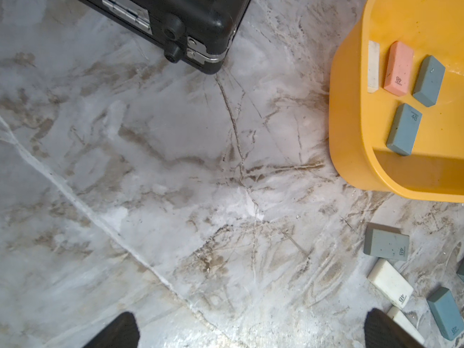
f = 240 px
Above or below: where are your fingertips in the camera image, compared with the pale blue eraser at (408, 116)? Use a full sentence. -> The fingertips appear below the pale blue eraser at (408, 116) in the camera image.
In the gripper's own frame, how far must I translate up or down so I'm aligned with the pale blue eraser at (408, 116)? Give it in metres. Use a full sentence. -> In the tool frame, the vertical correction needed to align with the pale blue eraser at (408, 116) is 0.037 metres up.
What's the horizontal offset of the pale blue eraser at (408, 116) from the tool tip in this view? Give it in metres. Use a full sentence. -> The left/right displacement of the pale blue eraser at (408, 116) relative to the tool tip is 0.158 metres to the right.
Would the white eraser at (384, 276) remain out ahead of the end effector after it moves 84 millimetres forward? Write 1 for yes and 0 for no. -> 1
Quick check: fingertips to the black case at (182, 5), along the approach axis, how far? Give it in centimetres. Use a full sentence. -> Counting only the direction the gripper points, the black case at (182, 5) is ahead of the jaw tips by 11.6 centimetres.
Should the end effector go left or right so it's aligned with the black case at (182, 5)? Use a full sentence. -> The lateral correction needed for the black case at (182, 5) is to the left.
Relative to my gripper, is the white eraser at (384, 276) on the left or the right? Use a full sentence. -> To grasp the white eraser at (384, 276), the jaws have to slide right.
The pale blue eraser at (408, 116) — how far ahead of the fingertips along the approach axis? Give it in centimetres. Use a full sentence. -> In the pointing direction, the distance still to close between the jaws and the pale blue eraser at (408, 116) is 18.3 centimetres.
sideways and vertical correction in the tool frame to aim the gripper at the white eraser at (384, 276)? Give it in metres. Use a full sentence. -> The sideways and vertical offset from the gripper's axis to the white eraser at (384, 276) is 0.128 metres to the right and 0.090 metres down.
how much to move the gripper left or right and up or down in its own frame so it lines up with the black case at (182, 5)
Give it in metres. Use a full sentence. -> To center the black case at (182, 5) on the tool axis, the gripper moves 0.042 metres to the left and 0.114 metres up.
